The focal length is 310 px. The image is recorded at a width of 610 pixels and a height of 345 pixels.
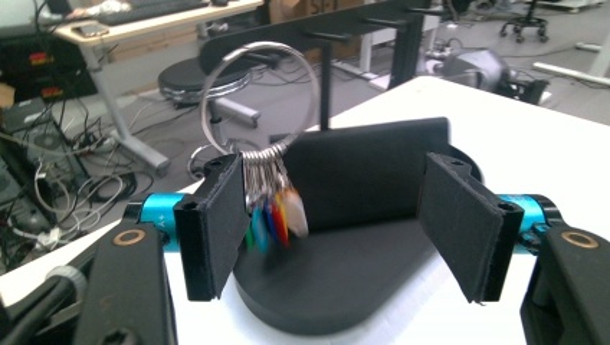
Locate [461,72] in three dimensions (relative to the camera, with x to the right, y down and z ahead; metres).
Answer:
(0.884, -0.568, 1.762)

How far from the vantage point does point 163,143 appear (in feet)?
5.477

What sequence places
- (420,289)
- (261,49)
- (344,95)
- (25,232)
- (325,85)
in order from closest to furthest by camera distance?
(261,49) < (420,289) < (325,85) < (25,232) < (344,95)

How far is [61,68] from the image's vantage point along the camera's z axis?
2037 mm

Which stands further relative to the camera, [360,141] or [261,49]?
[360,141]

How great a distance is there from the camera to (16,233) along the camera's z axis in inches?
43.07

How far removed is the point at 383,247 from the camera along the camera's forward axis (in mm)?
303

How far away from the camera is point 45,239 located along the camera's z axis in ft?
3.736

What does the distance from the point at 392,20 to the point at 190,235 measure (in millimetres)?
290

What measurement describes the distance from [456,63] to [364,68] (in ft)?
2.120

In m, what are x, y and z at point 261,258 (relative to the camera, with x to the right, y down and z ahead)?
(-0.042, 0.082, 0.299)

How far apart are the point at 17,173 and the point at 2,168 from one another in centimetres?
5.3

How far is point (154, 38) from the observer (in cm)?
151.9

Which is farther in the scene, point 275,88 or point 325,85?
point 275,88

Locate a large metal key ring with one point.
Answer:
(259, 101)

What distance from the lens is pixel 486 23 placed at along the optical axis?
128.56 inches

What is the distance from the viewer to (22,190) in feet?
3.751

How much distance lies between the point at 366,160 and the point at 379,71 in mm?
2191
